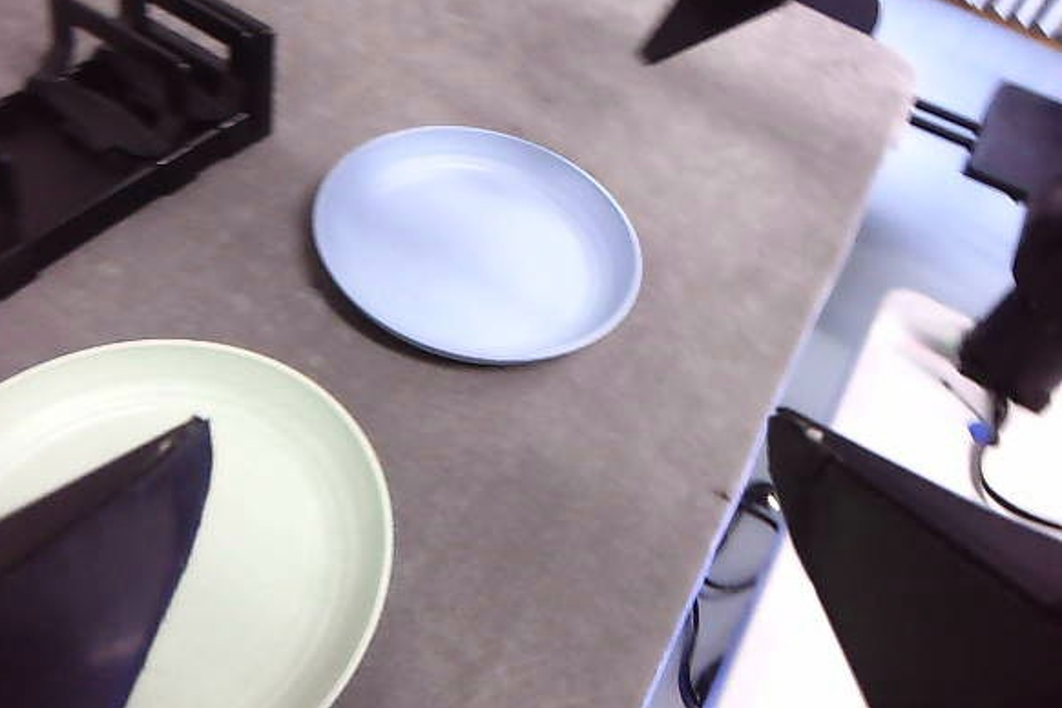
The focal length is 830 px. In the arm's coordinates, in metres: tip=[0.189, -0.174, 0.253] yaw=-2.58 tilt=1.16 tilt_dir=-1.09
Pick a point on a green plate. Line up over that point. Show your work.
Green plate: at (278, 519)
Spot straight below the gripper: below the image
Error right in the image: about -0.055 m
Error up in the image: about 0.112 m
Image right, in the arm's axes = (cos(yaw), sin(yaw)) = (cos(-2.58), sin(-2.58)) = (-0.846, -0.533)
Image up, in the arm's axes = (-sin(yaw), cos(yaw)) = (0.533, -0.846)
Move = error right * image right + error up * image up = -0.055 * (-0.846, -0.533) + 0.112 * (0.533, -0.846) = (0.106, -0.065) m
New position = tip + move = (0.189, -0.174) + (0.106, -0.065) = (0.295, -0.239) m
Length of the move = sqrt(0.106^2 + (-0.065)^2) = 0.124 m
Already lined up (within 0.02 m)? 0.124 >= 0.02, so no
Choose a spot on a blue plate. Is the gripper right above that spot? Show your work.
Blue plate: at (478, 241)
Spot straight below the gripper: below the image
Error right in the image: about 0.034 m
Error up in the image: about 0.313 m
Image right, in the arm's axes = (cos(yaw), sin(yaw)) = (cos(-2.58), sin(-2.58)) = (-0.846, -0.533)
Image up, in the arm's axes = (-sin(yaw), cos(yaw)) = (0.533, -0.846)
Move = error right * image right + error up * image up = 0.034 * (-0.846, -0.533) + 0.313 * (0.533, -0.846) = (0.138, -0.283) m
New position = tip + move = (0.189, -0.174) + (0.138, -0.283) = (0.327, -0.457) m
Length of the move = sqrt(0.138^2 + (-0.283)^2) = 0.315 m
Lined up (within 0.02 m)? 0.315 >= 0.02, so no
